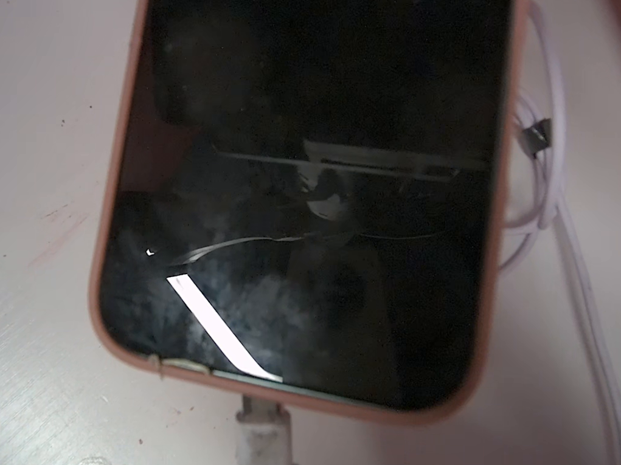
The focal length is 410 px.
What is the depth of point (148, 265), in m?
0.083
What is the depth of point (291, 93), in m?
0.081
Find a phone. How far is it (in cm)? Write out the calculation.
Position in the image: (300, 243)
Opposite edges: (119, 116), (503, 165)
Apparent size = √((503 - 119)² + (165 - 116)²) = 387 px
Physical size ≈ 7.6 cm
Distance from the camera = focal length · physical size / apparent size = 410 · 7.6 / 387 = 8.1 cm
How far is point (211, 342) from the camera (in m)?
0.080
